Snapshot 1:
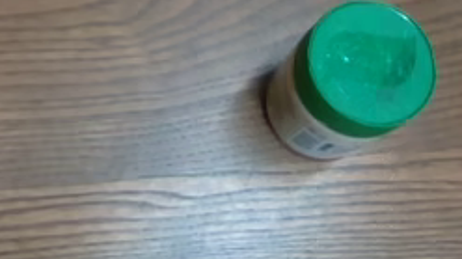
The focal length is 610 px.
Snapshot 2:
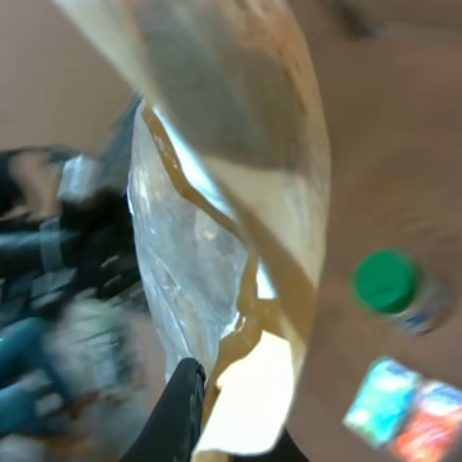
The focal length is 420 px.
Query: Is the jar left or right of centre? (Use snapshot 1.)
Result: right
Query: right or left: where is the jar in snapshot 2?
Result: right
